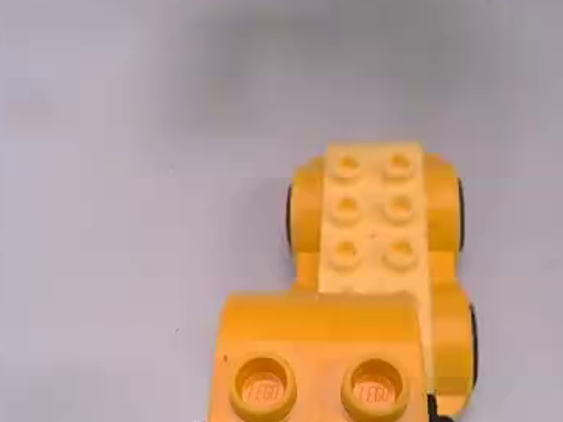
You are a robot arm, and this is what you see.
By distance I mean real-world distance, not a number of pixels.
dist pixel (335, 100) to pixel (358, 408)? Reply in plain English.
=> My estimate is 20.3cm.
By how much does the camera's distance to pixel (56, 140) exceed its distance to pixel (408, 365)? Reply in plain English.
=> About 19.4cm further away.
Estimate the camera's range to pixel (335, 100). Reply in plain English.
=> Its depth is about 26.8cm.
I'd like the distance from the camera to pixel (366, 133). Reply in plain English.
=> 25.5cm from the camera.
